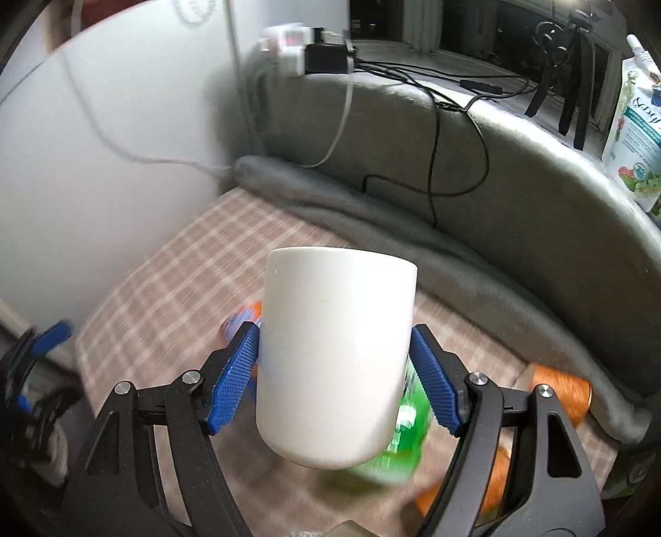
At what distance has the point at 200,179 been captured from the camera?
0.42 m

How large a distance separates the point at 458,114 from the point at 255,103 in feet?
1.04

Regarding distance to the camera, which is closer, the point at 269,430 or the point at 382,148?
the point at 269,430

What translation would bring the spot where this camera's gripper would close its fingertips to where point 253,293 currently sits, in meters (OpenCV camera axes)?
(-0.095, 0.003, 0.166)

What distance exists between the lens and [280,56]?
24.4cm

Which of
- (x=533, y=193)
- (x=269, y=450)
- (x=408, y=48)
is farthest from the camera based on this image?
(x=408, y=48)

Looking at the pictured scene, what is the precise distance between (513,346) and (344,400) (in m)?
0.25

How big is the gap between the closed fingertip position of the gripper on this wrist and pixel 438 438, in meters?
0.18

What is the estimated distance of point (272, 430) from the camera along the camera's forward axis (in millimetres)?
86

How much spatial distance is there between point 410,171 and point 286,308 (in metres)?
0.22

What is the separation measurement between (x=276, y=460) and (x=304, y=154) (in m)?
0.40

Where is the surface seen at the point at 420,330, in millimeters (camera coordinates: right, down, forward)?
(39, 31, 105)

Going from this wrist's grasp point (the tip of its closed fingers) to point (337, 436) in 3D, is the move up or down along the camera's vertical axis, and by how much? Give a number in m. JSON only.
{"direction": "down", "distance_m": 0.030}

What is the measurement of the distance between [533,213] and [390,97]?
0.18 metres

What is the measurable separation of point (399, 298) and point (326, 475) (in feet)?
0.65

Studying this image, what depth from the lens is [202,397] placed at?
0.217ft

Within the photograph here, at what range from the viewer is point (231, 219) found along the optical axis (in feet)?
1.24

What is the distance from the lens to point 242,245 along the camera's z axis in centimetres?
34.3

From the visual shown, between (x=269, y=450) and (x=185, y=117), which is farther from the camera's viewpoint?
(x=185, y=117)

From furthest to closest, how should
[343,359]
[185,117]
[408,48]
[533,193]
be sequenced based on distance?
1. [408,48]
2. [185,117]
3. [533,193]
4. [343,359]

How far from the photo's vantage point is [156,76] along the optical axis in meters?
0.24

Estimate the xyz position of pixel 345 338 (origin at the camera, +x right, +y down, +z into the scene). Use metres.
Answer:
(0.005, 0.027, 0.087)

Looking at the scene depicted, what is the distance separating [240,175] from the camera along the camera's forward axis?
407 millimetres

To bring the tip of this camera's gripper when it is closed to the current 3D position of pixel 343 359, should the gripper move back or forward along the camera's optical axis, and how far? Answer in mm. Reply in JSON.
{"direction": "back", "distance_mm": 43}

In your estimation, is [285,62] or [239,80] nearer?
[285,62]

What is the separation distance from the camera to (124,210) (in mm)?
320

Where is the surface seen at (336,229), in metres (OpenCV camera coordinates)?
(0.007, -0.042, 0.338)
